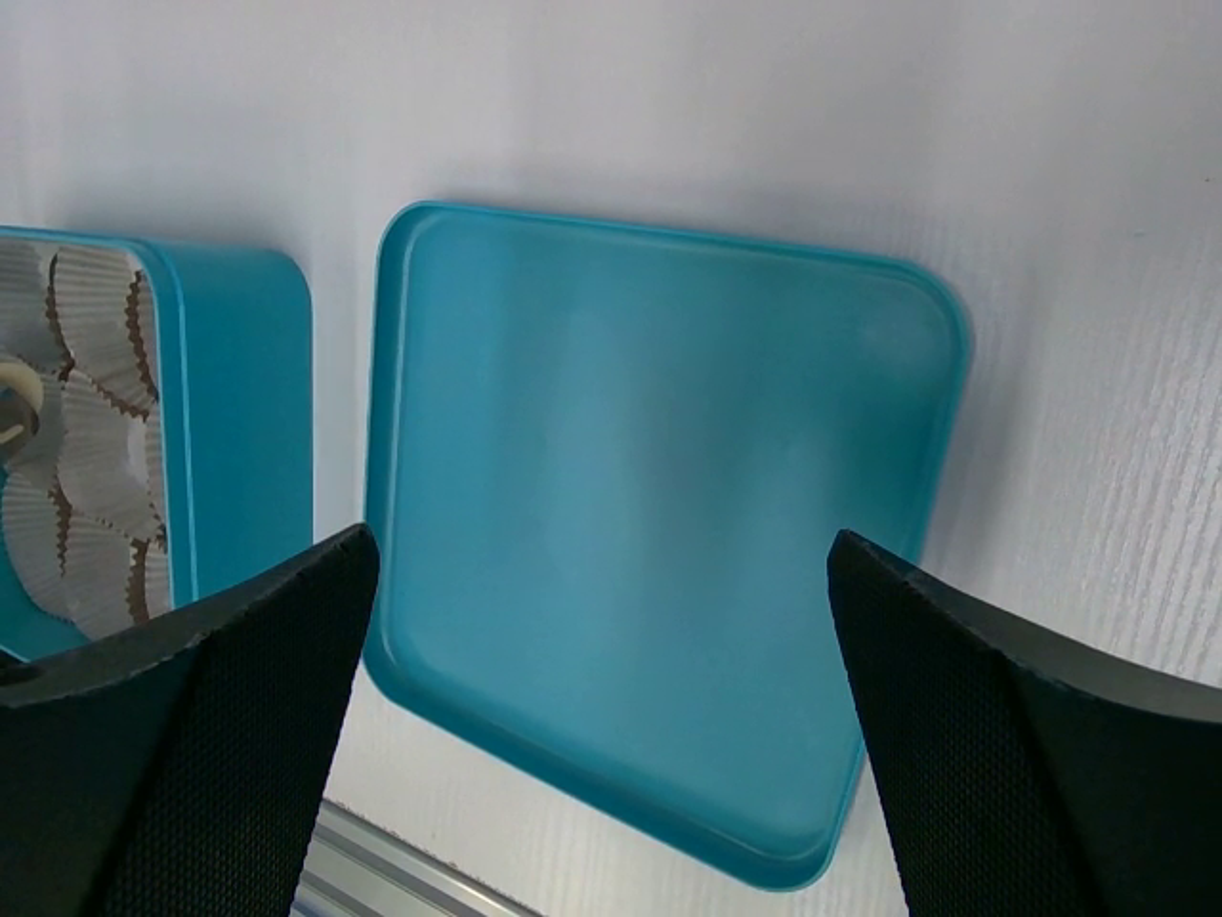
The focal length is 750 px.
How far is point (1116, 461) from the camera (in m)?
0.172
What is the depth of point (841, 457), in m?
0.201
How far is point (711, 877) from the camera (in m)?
0.243
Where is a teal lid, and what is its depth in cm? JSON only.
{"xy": [650, 383], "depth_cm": 22.4}
